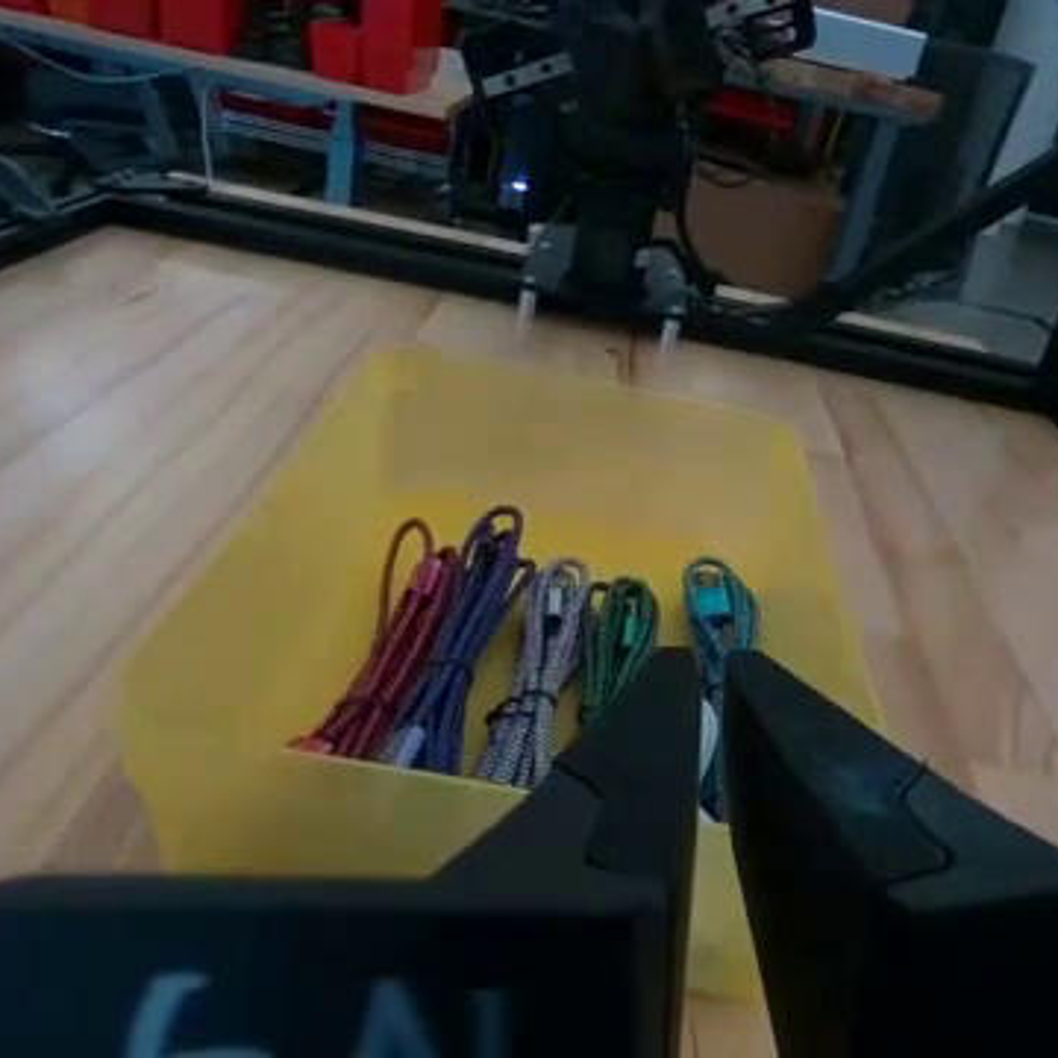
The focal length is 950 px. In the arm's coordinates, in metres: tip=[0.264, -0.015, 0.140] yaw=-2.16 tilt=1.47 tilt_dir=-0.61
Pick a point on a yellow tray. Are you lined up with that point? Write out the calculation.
Yellow tray: pixel (650, 480)
Going straight down, the gripper lands: below the image
Error right in the image ≈ 0.015 m
Error up in the image ≈ 0.306 m
Image right, in the arm's axes = (cos(yaw), sin(yaw)) = (cos(-2.16), sin(-2.16)) = (-0.556, -0.831)
Image up, in the arm's axes = (-sin(yaw), cos(yaw)) = (0.831, -0.556)
Move = error right × image right + error up × image up = 0.015 × (-0.556, -0.831) + 0.306 × (0.831, -0.556) = (0.246, -0.183) m
New position = tip + move = (0.264, -0.015) + (0.246, -0.183) = (0.510, -0.198) m
Length of the move = √(0.246² + (-0.183)²) = 0.307 m
Lined up (within 0.02 m)? 0.307 ≥ 0.02, so no
